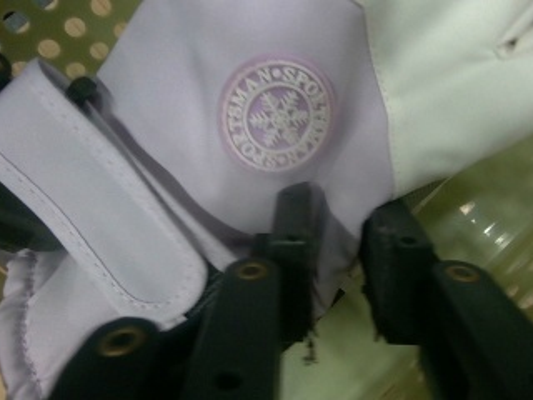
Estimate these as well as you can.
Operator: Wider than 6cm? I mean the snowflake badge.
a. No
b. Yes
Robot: a. No
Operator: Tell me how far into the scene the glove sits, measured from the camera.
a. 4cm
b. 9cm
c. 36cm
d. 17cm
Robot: b. 9cm
